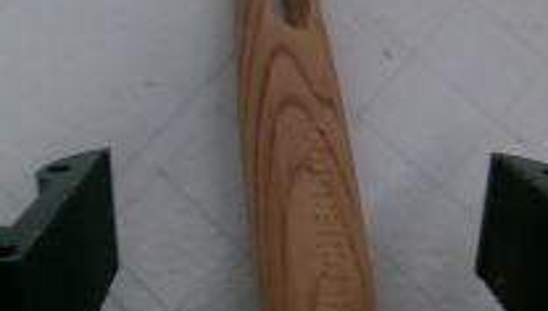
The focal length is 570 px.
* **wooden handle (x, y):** (314, 227)
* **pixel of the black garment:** not in this picture
